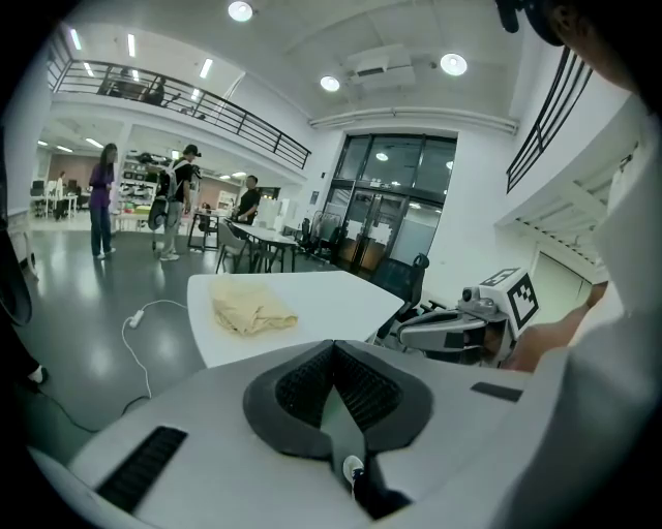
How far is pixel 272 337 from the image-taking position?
0.41 m

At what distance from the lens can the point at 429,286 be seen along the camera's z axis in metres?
3.33

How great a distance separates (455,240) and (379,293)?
3137 millimetres

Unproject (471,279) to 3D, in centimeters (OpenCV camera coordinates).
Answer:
(305.6, 36.7, 279.8)

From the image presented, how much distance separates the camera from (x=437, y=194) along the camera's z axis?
3.36 m

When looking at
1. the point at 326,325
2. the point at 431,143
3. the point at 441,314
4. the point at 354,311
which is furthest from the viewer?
the point at 431,143

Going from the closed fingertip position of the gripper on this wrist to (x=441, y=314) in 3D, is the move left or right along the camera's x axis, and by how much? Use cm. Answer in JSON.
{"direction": "right", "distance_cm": 15.7}

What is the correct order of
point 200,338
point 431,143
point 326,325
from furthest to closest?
point 431,143 → point 326,325 → point 200,338

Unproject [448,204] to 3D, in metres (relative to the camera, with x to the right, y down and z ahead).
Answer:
(2.657, -1.363, 3.008)

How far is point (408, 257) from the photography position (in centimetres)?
392.1

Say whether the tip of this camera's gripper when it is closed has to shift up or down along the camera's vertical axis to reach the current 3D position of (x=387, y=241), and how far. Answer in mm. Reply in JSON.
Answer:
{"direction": "up", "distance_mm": 654}

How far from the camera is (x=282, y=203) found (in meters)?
5.65

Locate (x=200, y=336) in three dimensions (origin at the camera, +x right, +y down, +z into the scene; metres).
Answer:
(-0.334, 0.185, 0.302)

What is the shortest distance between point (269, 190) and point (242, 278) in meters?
7.93

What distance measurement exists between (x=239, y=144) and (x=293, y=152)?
2.04 m

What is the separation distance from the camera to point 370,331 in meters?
0.60

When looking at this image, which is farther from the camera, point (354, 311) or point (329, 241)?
point (329, 241)

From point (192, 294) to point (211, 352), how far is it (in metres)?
0.27

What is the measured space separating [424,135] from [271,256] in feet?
16.92

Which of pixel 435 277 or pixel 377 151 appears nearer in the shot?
pixel 435 277

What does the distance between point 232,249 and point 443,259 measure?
160.54 inches

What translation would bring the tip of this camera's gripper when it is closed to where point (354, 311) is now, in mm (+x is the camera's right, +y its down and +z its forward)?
(93, 179, 615)

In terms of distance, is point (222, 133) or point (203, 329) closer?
point (203, 329)

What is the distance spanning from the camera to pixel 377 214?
428.2 cm

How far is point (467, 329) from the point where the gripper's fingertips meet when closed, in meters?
0.15

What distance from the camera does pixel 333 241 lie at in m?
4.55

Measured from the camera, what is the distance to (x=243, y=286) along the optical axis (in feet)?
1.66
